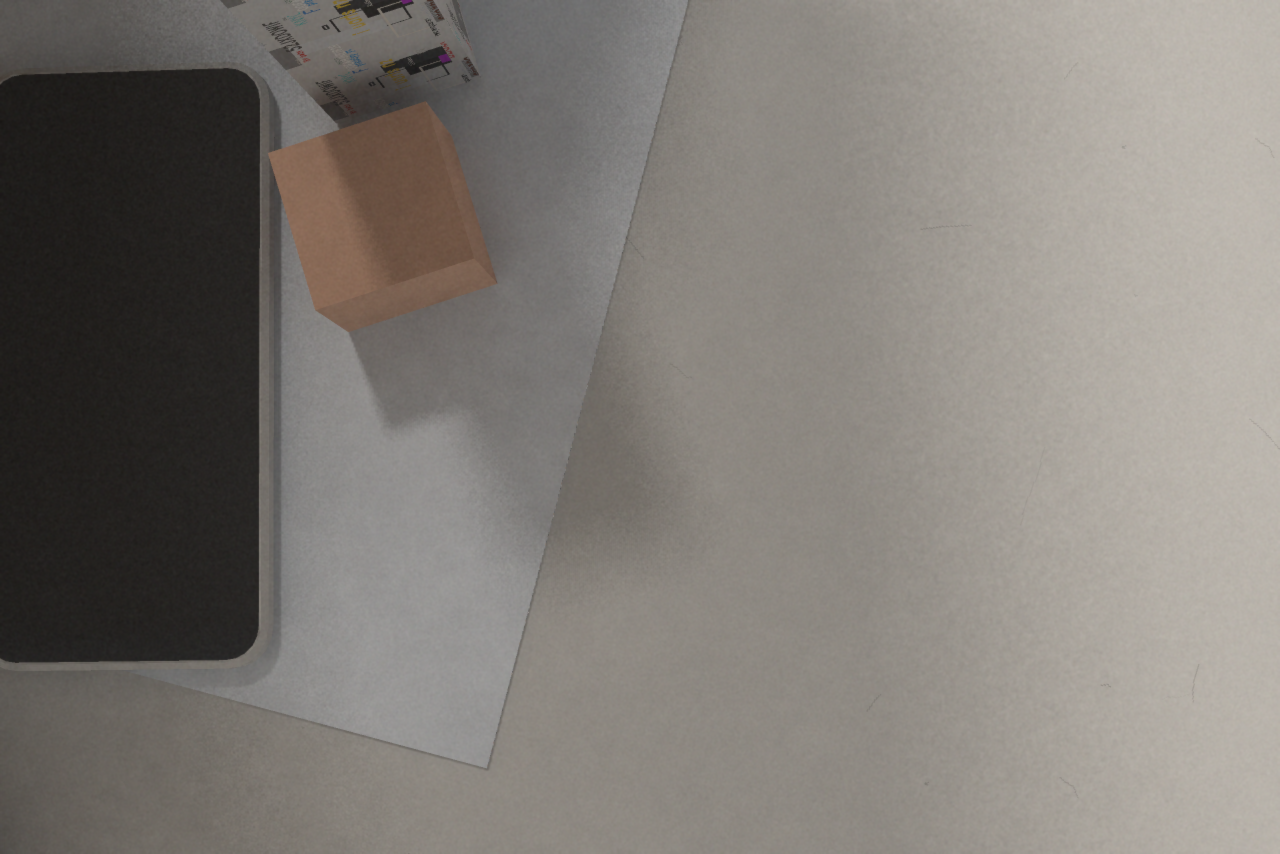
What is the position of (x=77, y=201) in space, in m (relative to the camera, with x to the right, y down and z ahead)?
(-0.137, -0.055, 0.600)

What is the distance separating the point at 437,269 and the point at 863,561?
0.123 metres

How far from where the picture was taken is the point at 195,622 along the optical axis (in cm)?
58.8

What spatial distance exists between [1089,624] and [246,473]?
203 mm

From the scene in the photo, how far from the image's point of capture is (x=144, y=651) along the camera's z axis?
588 mm

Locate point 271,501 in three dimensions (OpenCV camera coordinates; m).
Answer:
(-0.089, 0.018, 0.594)

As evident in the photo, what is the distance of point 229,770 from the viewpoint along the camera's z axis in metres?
0.593

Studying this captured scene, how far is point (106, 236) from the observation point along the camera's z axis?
0.599m

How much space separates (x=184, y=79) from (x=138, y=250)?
43 mm

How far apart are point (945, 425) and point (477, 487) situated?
113 mm

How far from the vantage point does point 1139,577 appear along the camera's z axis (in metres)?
0.580

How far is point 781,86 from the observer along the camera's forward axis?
598mm

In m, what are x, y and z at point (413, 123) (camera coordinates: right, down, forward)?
(-0.052, -0.069, 0.564)

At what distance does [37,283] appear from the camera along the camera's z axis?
59.9 cm

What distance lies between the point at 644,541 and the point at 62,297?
153 mm

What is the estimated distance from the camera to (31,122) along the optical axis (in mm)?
603

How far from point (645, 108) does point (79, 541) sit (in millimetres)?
172

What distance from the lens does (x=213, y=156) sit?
1.963ft
